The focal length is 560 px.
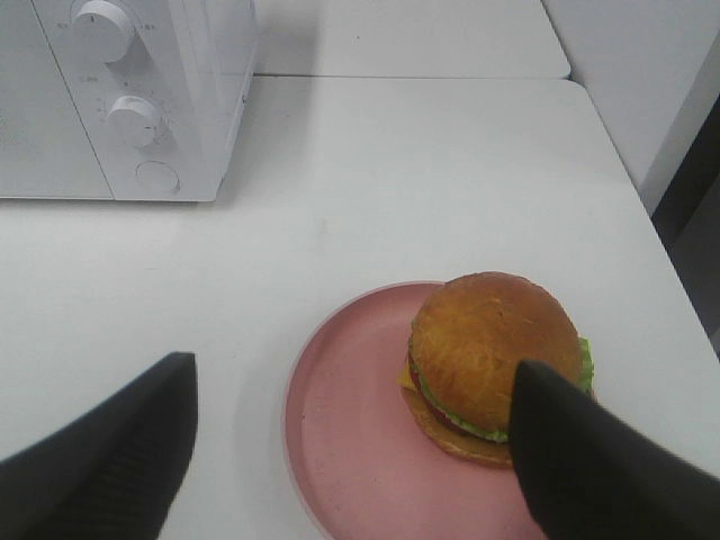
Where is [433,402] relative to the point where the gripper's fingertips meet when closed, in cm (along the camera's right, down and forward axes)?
(4.4, 6.1, 22.1)

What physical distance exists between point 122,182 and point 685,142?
0.501 meters

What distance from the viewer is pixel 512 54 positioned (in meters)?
0.700

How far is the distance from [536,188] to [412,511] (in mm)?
324

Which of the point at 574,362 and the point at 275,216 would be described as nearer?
the point at 574,362

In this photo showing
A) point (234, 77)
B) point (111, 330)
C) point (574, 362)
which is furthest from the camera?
point (234, 77)

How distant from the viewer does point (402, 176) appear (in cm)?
55.0

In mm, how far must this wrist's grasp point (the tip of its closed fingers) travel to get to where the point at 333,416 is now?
271

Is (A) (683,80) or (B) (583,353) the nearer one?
(B) (583,353)

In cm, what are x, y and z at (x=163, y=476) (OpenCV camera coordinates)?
(-3.4, 3.9, 9.8)

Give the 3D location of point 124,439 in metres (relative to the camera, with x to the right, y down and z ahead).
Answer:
(-0.034, 0.027, 0.081)

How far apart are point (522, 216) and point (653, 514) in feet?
1.500

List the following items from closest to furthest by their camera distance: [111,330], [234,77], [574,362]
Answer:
[574,362] < [111,330] < [234,77]

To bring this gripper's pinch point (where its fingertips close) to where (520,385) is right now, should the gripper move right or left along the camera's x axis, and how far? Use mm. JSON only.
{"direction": "right", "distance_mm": 33}

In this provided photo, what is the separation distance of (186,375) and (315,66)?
629mm

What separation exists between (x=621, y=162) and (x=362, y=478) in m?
0.405

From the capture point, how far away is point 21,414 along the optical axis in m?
0.387

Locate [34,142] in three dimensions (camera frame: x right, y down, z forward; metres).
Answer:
(-0.266, -0.088, 0.464)

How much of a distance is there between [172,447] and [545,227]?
452mm

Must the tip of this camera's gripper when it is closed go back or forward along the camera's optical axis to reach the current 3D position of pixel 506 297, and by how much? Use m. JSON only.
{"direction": "forward", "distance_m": 0.212}

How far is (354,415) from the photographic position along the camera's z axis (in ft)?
1.244

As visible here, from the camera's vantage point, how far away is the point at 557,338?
0.321 meters

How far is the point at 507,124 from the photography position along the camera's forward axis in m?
0.607

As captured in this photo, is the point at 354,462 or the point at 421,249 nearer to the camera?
the point at 354,462

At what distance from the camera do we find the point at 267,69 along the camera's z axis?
68.1 cm

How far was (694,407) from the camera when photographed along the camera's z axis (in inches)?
15.32

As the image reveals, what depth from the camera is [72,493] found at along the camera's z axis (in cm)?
6.6
